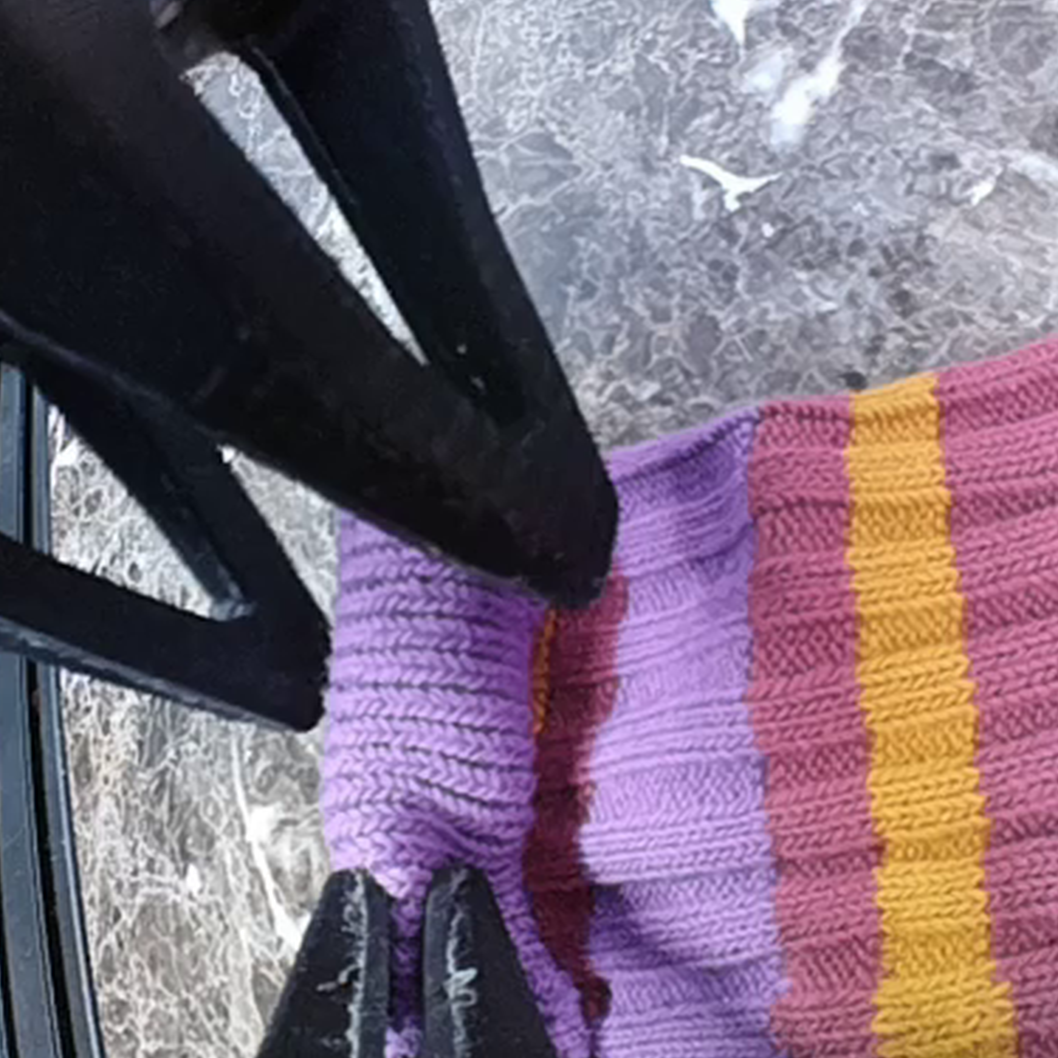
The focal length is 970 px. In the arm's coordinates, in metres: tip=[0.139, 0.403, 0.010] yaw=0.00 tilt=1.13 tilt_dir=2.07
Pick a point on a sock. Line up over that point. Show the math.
Sock: pixel (918, 777)
Spot straight below the gripper: (511, 904)
Offset right in the image ≈ 0.052 m
Offset up in the image ≈ 0.009 m
Image right, in the arm's axes = (cos(yaw), sin(yaw)) = (cos(0.00), sin(0.00)) = (1.000, 0.000)
Image up, in the arm's axes = (-sin(yaw), cos(yaw)) = (0.000, 1.000)
Move = offset right × image right + offset up × image up = 0.052 × (1.000, 0.000) + 0.009 × (0.000, 1.000) = (0.052, 0.009) m
New position = tip + move = (0.139, 0.403) + (0.052, 0.009) = (0.191, 0.412) m
Length of the move = √(0.052² + 0.009²) = 0.053 m
Lined up to begin with (within 0.02 m)? 0.053 ≥ 0.02, so no
